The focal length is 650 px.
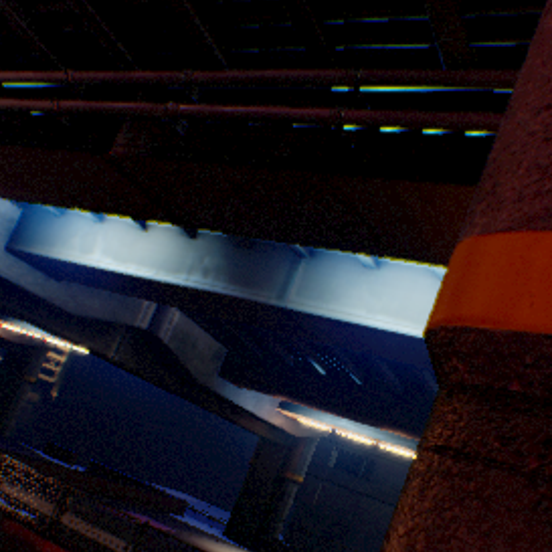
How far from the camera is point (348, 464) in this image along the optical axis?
47350 millimetres

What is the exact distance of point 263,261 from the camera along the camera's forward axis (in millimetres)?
15603

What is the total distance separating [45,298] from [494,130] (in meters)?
18.2

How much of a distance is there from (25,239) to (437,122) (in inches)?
639

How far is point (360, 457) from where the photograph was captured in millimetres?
47090

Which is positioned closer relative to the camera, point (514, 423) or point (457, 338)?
point (514, 423)

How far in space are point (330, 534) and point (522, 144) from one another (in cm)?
5166

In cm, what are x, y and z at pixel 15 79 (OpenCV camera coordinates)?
(-432, -312, 1234)

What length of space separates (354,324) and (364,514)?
34.7 meters

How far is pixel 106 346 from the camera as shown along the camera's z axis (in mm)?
26058

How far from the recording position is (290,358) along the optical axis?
1076 inches

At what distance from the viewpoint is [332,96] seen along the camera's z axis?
885 centimetres

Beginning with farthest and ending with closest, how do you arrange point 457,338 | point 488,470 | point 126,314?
point 126,314
point 457,338
point 488,470

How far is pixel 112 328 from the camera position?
1032 inches

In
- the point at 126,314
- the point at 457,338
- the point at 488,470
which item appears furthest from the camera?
the point at 126,314

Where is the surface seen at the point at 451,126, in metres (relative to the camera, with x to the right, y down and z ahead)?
(1.91, -1.54, 7.25)

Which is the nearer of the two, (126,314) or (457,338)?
(457,338)

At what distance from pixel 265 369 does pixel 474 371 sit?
26508 millimetres

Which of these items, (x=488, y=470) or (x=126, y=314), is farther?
(x=126, y=314)

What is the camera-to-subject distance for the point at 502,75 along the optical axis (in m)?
7.17

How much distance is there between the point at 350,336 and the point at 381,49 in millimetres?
7363

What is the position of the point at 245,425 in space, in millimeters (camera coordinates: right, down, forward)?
(-1558, 8004, 33662)

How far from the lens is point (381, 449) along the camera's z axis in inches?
1802
